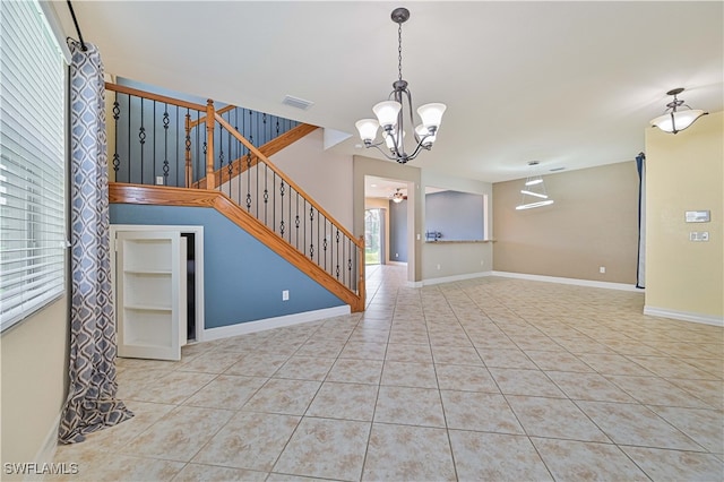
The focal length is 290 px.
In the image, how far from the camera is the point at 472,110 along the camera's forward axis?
350 centimetres

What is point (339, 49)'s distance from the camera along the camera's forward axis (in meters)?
2.34

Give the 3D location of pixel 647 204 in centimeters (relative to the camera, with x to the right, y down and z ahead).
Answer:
(408, -53, 409)

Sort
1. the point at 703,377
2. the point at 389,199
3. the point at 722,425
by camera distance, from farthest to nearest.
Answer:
the point at 389,199 > the point at 703,377 > the point at 722,425

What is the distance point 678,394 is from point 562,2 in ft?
9.31

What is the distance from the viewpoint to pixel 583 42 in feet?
7.41

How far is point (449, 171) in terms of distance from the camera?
22.7 ft

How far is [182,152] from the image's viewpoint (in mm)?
4422

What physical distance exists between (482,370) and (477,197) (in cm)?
756

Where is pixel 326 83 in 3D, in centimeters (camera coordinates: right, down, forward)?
(-36, -159, 288)

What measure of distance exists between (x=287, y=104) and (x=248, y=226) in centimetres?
151

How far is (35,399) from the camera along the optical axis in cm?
138

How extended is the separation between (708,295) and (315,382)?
199 inches

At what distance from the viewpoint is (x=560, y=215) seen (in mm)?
6918

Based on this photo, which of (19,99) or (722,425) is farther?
(722,425)

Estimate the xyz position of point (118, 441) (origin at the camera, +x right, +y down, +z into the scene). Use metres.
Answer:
(-1.37, 1.13, 1.61)

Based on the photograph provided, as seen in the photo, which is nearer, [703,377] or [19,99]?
[19,99]

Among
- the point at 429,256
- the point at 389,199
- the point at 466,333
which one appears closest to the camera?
the point at 466,333

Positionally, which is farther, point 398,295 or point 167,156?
point 398,295

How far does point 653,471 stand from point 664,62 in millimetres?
3190

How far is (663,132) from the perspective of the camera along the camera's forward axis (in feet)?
12.8

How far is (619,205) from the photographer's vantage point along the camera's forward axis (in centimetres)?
605

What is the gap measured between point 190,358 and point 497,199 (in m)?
8.11
